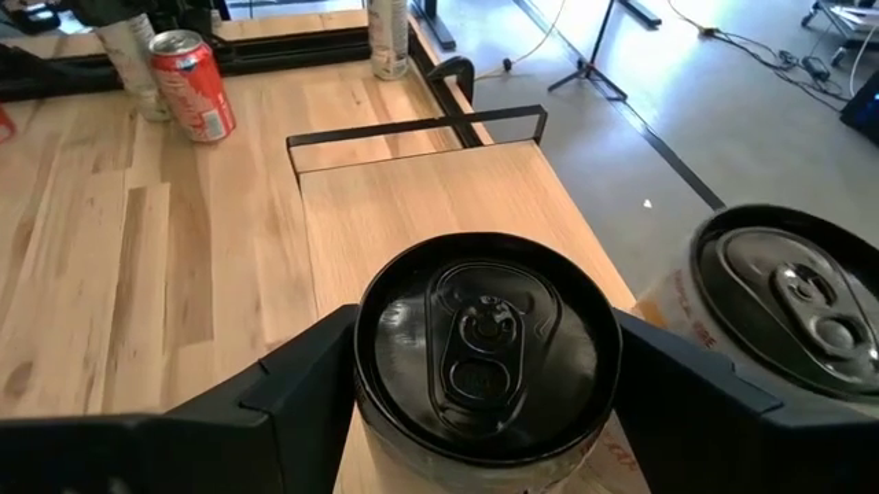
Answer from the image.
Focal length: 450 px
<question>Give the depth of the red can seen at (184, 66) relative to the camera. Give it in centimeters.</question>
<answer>Depth: 49.1 cm.</answer>
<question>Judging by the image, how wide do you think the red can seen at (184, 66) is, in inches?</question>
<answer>About 2.5 in, judging by the image.</answer>
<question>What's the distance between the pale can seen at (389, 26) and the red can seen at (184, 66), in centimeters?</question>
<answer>27.6 cm</answer>
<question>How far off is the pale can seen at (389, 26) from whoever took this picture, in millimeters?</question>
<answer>632 mm.</answer>
